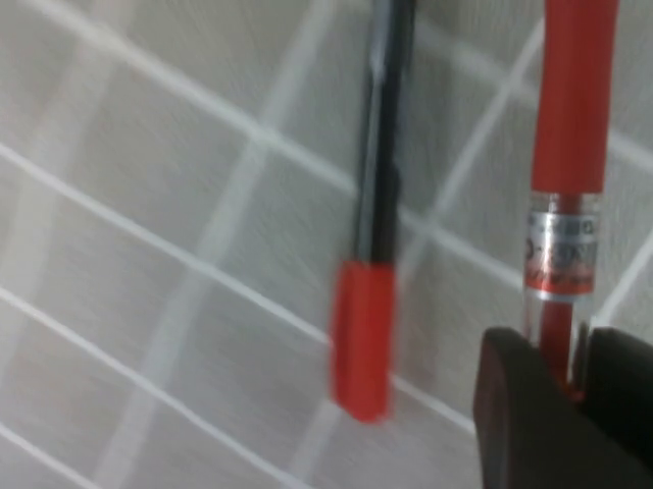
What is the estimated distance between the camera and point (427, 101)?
0.500 ft

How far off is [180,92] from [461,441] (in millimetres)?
121

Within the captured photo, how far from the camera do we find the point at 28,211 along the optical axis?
0.173m

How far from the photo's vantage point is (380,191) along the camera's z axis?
6.10 inches

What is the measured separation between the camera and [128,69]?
163 millimetres

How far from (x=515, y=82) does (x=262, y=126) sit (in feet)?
0.210

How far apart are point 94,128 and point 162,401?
0.079 meters

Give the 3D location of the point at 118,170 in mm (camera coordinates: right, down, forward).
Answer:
(-54, -22, 167)

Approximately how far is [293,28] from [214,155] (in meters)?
0.039

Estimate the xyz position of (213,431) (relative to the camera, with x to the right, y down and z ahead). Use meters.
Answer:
(-0.030, 0.052, 0.177)

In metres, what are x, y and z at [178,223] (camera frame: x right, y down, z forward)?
(-0.038, -0.008, 0.168)

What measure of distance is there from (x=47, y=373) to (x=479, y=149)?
0.136 m

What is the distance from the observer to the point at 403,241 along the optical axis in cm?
15.9

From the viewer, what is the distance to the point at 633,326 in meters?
0.155

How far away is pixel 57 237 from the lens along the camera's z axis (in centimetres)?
17.3

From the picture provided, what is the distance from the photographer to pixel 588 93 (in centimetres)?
10.0

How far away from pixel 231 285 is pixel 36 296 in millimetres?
56

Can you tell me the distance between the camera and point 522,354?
0.335 feet
